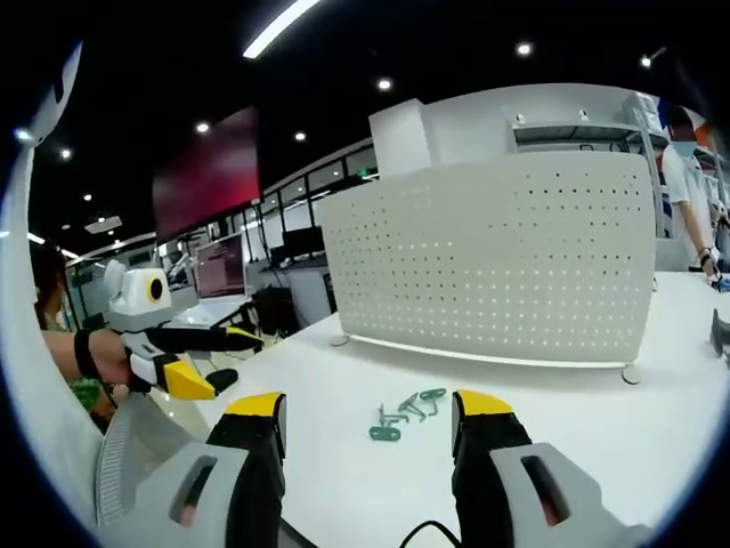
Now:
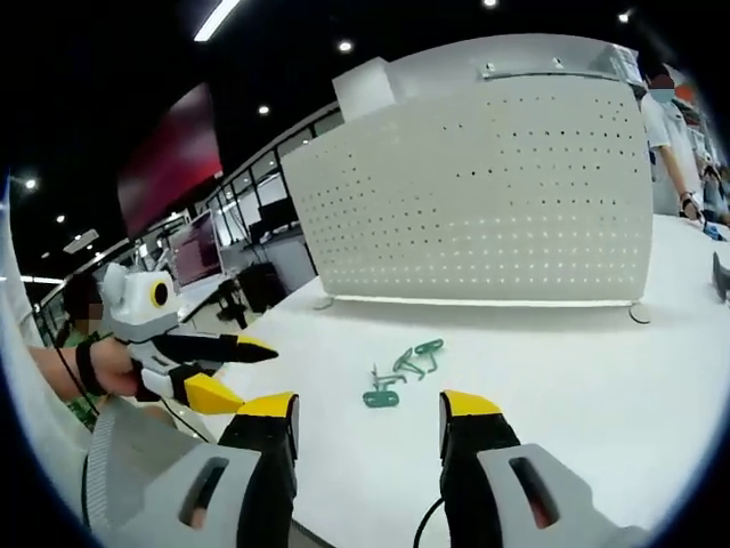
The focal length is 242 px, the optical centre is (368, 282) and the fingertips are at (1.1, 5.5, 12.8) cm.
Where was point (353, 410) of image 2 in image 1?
[357, 442]
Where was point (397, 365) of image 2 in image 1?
[402, 407]
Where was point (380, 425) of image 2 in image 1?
[382, 458]
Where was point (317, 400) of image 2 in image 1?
[323, 429]
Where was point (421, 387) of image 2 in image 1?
[422, 427]
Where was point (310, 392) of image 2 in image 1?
[316, 420]
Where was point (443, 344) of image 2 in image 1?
[445, 392]
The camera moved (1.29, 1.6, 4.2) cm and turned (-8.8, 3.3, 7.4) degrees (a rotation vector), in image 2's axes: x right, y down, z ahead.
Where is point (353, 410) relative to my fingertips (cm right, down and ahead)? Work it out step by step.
Match in image 1: (357, 442)
Lens distortion: too large to triangulate
Estimated depth ≈ 27.7 cm
Right of the camera ≈ -2.0 cm
Down from the camera ≈ 16.3 cm
Offset = (right, down, depth) - fingertips = (-2.0, 16.3, 27.7) - (1.1, 5.5, 12.8) = (-3.1, 10.8, 14.9) cm
If I closed now, would that point be between the fingertips? no
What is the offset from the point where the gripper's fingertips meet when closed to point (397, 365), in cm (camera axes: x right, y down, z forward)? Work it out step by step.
Match in image 1: (402, 407)
Lens distortion: small
Corrected for the turn = (402, 407) rotated by (8.8, -3.3, -7.4) degrees = (399, 358)
Disparity in y = 358 - 365 = -7 px, too small to triangulate
Estimated depth ≈ 32.0 cm
Right of the camera ≈ 4.0 cm
Down from the camera ≈ 11.6 cm
Offset = (right, down, depth) - fingertips = (4.0, 11.6, 32.0) - (1.1, 5.5, 12.8) = (2.9, 6.1, 19.2) cm
If I closed now, would that point be between the fingertips? no
